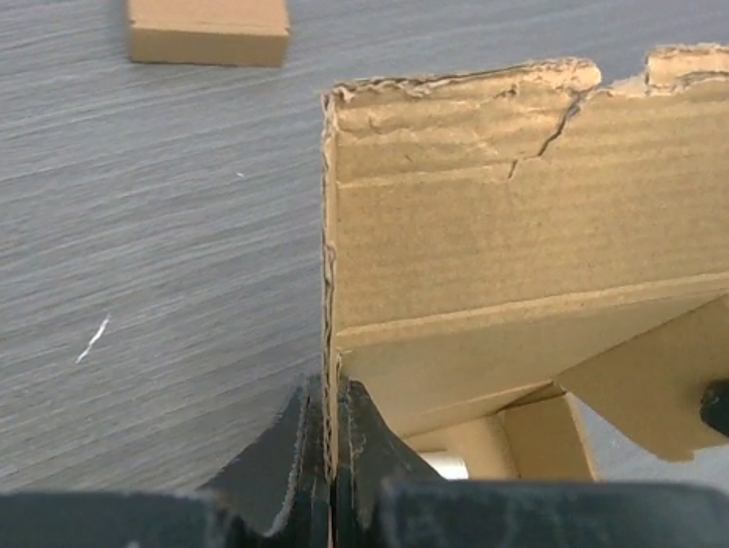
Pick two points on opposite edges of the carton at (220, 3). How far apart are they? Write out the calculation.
True size ≈ 8.3 cm
Opposite edges: (127, 3), (285, 3)
Size in the image = 285 - 127 = 158 px
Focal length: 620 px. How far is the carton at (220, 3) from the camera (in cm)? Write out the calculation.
Depth = focal length × true size / size in the image = 620 × 8.3 / 158 = 32.6 cm
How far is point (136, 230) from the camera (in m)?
0.299
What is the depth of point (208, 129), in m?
0.328
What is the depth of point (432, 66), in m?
0.381
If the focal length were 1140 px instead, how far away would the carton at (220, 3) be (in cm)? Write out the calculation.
Depth = focal length × true size / size in the image = 1140 × 8.3 / 158 = 59.9 cm
